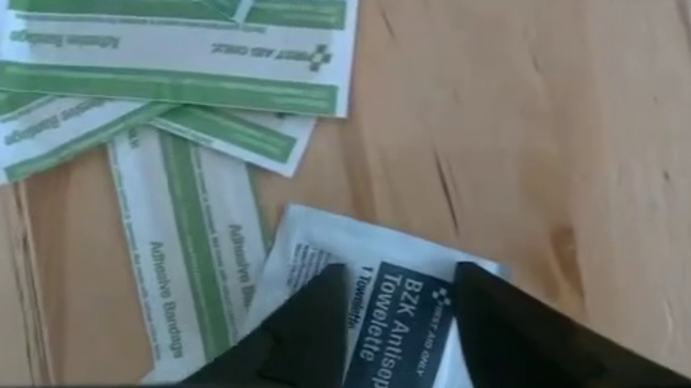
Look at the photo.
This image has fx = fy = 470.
the depth at the point at (337, 146) (centimeters)? Answer in JSON.
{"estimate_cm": 10.9}
27 centimetres — is the green strip at (187, 222) closer than that to the camera? Answer in JSON.
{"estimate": true}
How far does the camera sit from the white towelette packet at (389, 331) (centimeters)? Answer in JSON.
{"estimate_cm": 10.8}
How much is the distance from the white towelette packet at (389, 331) to the fanned green-and-white strips at (165, 45) (centimeters)? Answer in JSON.
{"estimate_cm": 8.4}
Camera distance of the point at (309, 159) (centimeters)? Answer in JSON.
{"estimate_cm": 11.0}
Give me the range from the camera to the point at (188, 353). I need it in centimeters. Answer in JSON.
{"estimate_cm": 11.6}
Camera-to-fanned green-and-white strips at (165, 45) range (centimeters)? Answer in JSON.
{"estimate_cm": 11.2}
Along the viewing direction, how far away is the point at (487, 286) (centimeters)? Answer in JSON.
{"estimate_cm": 9.0}
